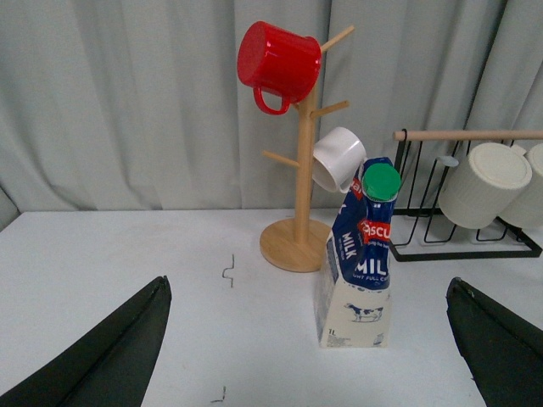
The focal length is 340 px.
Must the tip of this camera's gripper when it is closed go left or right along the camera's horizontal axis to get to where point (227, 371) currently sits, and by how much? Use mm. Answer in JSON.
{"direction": "left", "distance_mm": 54}

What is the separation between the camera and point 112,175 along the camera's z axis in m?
0.547

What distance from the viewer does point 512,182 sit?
1.311 feet

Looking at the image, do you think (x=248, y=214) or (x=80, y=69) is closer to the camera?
(x=80, y=69)

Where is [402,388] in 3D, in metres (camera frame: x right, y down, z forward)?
(0.129, 0.178, 0.331)

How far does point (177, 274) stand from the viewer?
0.472m

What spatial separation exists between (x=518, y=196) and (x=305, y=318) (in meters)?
0.317

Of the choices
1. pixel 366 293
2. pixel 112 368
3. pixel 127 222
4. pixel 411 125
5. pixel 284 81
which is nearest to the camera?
pixel 112 368

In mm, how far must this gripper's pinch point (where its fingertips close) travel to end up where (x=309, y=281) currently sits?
371

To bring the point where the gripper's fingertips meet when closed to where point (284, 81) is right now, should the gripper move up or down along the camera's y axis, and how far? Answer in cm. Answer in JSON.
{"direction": "up", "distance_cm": 15.3}

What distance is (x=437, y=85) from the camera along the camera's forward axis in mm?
490

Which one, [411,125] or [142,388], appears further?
[411,125]

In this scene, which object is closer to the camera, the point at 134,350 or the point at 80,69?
the point at 134,350

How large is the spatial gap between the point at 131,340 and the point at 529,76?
60.7 centimetres

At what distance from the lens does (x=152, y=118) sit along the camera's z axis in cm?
48.5

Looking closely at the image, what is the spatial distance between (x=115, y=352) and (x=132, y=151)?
508 millimetres

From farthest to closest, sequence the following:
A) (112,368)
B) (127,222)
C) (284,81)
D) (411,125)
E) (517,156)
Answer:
1. (127,222)
2. (411,125)
3. (517,156)
4. (284,81)
5. (112,368)

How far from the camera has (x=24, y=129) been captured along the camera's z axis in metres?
0.498

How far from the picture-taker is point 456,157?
0.531 meters

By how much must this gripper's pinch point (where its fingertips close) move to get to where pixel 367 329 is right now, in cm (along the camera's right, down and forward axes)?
(8.8, 10.1, 24.0)

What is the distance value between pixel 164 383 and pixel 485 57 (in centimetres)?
58.5

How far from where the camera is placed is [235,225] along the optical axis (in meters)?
0.577

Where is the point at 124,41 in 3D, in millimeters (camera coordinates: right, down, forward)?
(-192, -219, 438)

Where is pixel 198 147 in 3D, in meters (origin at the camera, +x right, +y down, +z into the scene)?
(-0.113, -0.094, 0.523)

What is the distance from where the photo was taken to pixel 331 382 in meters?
0.337

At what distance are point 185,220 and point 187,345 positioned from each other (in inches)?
10.26

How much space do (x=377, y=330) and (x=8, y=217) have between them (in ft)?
2.045
